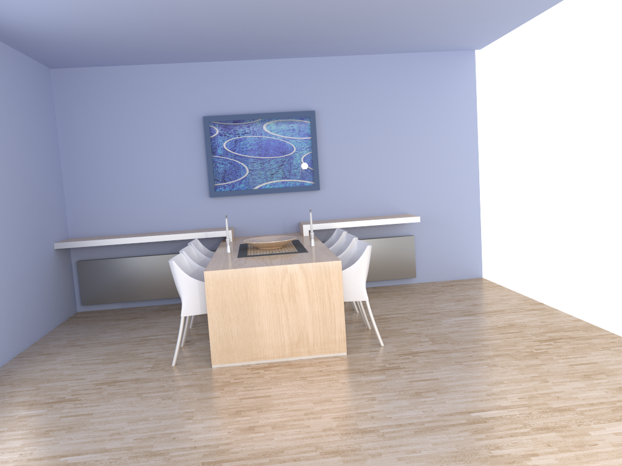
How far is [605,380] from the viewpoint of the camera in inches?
128

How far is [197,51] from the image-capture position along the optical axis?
18.1 ft

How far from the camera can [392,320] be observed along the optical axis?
4.90 meters

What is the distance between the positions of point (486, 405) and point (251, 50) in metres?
4.17

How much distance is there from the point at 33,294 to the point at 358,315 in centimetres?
304

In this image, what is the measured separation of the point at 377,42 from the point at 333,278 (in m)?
2.88

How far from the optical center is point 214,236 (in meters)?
5.73

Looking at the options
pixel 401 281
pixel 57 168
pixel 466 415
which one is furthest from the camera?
pixel 401 281

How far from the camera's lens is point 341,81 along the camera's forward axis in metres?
6.16

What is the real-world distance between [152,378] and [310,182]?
307 centimetres

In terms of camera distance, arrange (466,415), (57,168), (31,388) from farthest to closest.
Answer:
(57,168) → (31,388) → (466,415)

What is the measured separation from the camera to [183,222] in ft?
20.1

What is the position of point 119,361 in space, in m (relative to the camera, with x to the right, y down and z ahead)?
(-1.50, 1.01, 4.22)

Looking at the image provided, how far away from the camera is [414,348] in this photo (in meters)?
4.08

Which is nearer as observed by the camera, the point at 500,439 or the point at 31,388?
the point at 500,439

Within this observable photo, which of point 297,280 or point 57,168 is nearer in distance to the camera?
point 297,280

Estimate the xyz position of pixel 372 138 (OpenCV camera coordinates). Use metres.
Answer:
(0.71, -1.10, 6.26)

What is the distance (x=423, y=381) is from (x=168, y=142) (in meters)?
3.99

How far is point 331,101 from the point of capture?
20.2 feet

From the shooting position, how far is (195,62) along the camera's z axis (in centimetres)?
597

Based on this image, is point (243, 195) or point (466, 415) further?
point (243, 195)

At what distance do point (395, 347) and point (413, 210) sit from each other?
260cm

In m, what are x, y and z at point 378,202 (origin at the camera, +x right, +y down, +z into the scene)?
(0.80, -0.36, 6.33)
